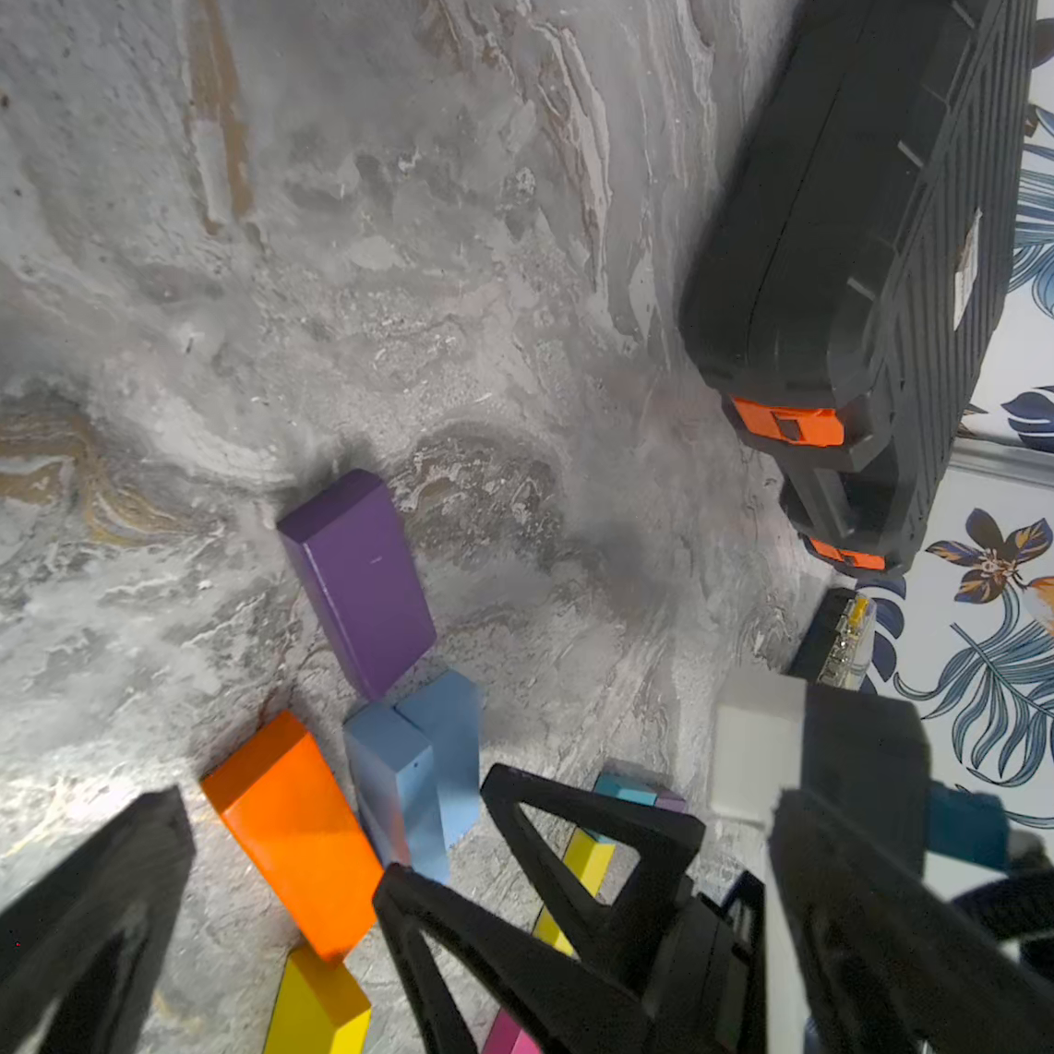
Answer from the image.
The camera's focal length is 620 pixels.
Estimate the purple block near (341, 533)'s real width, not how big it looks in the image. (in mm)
I'd put it at 31 mm.
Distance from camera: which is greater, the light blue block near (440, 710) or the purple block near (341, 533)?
The light blue block lies farther out.
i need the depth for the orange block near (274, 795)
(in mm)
Approximately 169 mm.
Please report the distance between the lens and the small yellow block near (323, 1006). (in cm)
Somewhere near 19.1 cm.
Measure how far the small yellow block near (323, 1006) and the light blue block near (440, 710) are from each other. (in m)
Roughly 0.088 m in a straight line.
